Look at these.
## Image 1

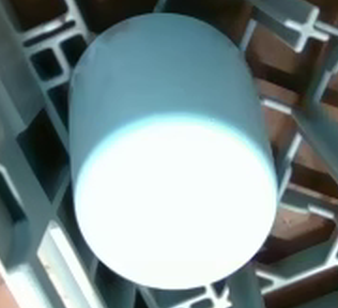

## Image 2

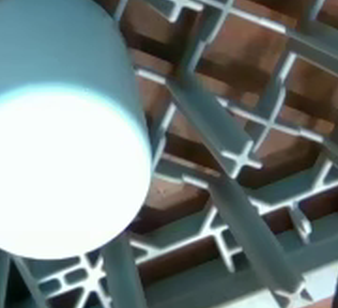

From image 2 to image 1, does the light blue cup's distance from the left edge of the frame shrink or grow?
Grow.

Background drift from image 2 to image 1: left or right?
Right.

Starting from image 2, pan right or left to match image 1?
Left.

